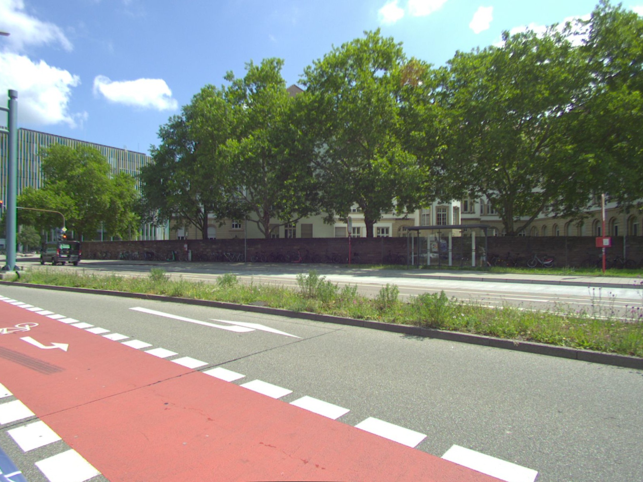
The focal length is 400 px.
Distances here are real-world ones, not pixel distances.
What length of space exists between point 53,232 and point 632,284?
63.2 meters

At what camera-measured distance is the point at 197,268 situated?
32.8 m

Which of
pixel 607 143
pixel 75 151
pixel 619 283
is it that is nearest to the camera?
pixel 619 283

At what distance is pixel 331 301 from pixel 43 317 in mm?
5883

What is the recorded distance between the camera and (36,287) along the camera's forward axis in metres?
13.0

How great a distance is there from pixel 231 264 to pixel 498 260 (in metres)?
21.8

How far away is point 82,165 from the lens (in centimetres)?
5573

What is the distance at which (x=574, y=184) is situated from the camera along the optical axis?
27.6 m

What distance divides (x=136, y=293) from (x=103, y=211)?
161 feet

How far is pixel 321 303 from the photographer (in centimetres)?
874

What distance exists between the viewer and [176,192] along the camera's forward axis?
107ft

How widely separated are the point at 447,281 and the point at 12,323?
662 inches

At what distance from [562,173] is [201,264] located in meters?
29.7

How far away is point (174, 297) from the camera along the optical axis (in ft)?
32.4

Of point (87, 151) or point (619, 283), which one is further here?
point (87, 151)

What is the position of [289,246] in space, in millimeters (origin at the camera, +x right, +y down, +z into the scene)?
(-2896, 439, 36334)

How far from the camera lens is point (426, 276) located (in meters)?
20.5

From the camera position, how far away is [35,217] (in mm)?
47690

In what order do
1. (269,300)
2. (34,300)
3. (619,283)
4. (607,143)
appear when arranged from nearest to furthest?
(269,300) → (34,300) → (619,283) → (607,143)

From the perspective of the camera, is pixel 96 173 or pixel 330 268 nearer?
pixel 330 268

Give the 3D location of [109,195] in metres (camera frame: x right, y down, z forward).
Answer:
(-29.82, -6.25, 54.73)

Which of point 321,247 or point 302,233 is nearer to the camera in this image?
point 321,247

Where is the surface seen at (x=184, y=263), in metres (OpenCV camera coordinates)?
(-13.91, 2.23, 39.99)
